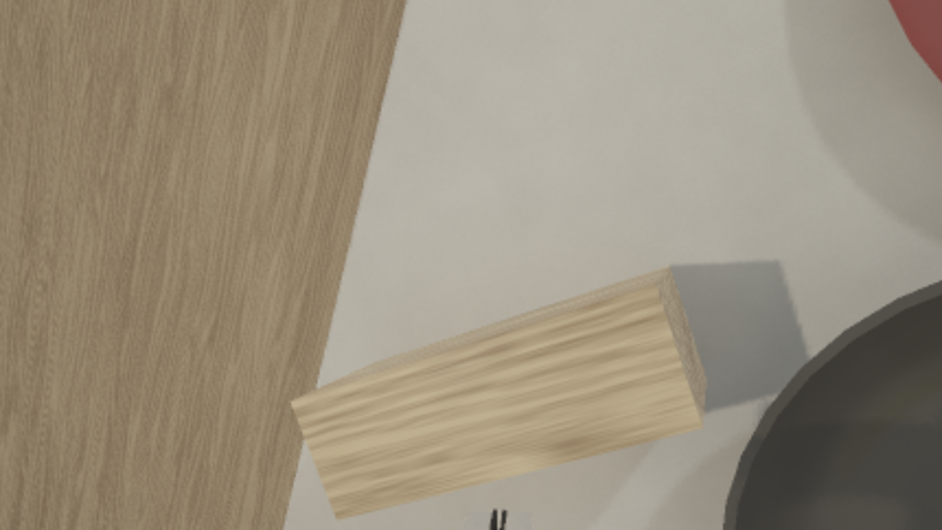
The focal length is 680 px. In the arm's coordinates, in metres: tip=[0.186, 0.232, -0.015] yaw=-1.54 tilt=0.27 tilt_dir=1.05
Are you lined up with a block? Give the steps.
Block: at (509, 397)
Going straight down, the gripper lands at: (549, 453)
Error right in the image ≈ -0.010 m
Error up in the image ≈ 0.013 m
Image right, in the arm's axes = (cos(yaw), sin(yaw)) = (cos(-1.54), sin(-1.54)) = (0.031, -1.000)
Image up, in the arm's axes = (-sin(yaw), cos(yaw)) = (1.000, 0.031)
Move = error right * image right + error up * image up = -0.010 * (0.031, -1.000) + 0.013 * (1.000, 0.031) = (0.013, 0.010) m
Target = tip + move = (0.186, 0.232) + (0.013, 0.010) = (0.199, 0.242) m
Distance to move = sqrt(0.013^2 + 0.010^2) = 0.016 m
Lined up (within 0.02 m)? 0.016 < 0.02, so yes
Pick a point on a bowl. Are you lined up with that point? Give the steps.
Bowl: at (934, 524)
Going straight down, the gripper lands at: (549, 453)
Error right in the image ≈ 0.099 m
Error up in the image ≈ -0.026 m
Image right, in the arm's axes = (cos(yaw), sin(yaw)) = (cos(-1.54), sin(-1.54)) = (0.031, -1.000)
Image up, in the arm's axes = (-sin(yaw), cos(yaw)) = (1.000, 0.031)
Move = error right * image right + error up * image up = 0.099 * (0.031, -1.000) + (-0.026) * (1.000, 0.031) = (-0.023, -0.100) m
Target = tip + move = (0.186, 0.232) + (-0.023, -0.100) = (0.163, 0.132) m
Distance to move = sqrt((-0.023)^2 + (-0.100)^2) = 0.103 m
Lined up (within 0.02 m)? 0.103 >= 0.02, so no
